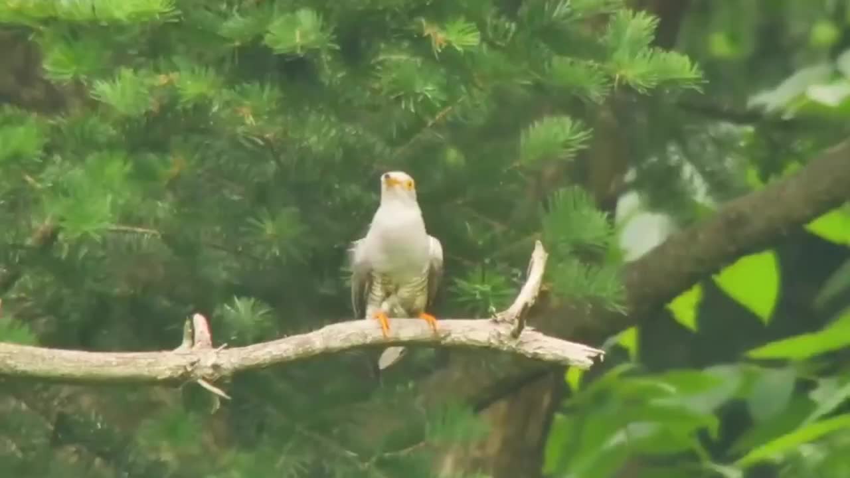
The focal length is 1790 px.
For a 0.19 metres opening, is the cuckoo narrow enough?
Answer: Yes.
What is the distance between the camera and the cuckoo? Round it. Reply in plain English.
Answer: 2.2 metres.
